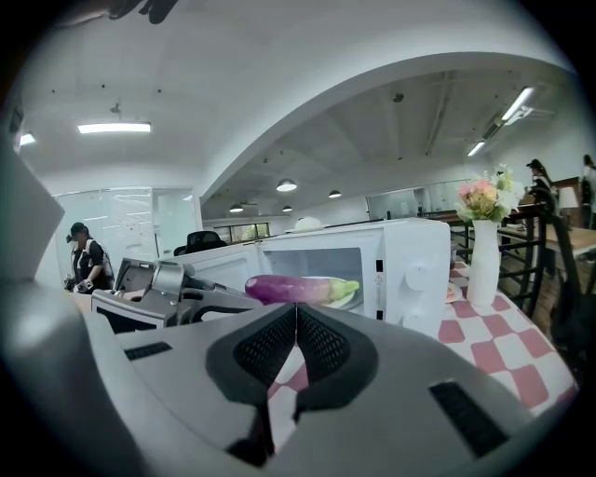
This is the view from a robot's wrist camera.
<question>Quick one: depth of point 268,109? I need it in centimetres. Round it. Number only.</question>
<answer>127</answer>
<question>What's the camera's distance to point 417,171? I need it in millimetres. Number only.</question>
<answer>3607</answer>
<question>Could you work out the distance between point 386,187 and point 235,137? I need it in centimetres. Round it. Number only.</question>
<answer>483</answer>
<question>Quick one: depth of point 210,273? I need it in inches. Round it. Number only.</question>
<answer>12</answer>
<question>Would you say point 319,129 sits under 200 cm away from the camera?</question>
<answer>Nope.</answer>
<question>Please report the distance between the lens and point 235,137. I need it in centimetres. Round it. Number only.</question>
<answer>176</answer>
